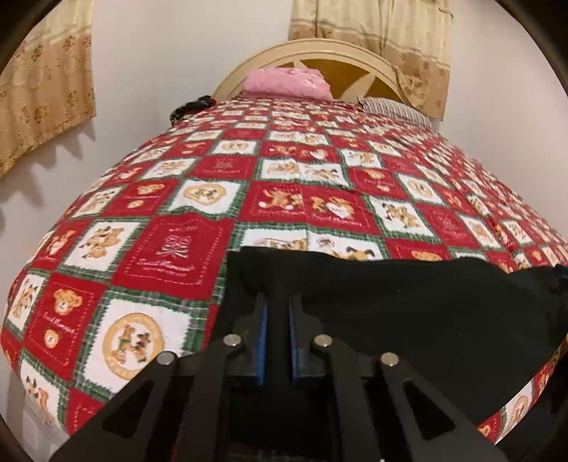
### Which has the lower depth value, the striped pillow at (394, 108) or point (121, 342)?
That would be point (121, 342).

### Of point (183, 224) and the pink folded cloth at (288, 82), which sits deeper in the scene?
The farther one is the pink folded cloth at (288, 82).

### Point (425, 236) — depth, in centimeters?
21.8 cm.

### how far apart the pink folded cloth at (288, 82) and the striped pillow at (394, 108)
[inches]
Roughly 30.8 in in a straight line.

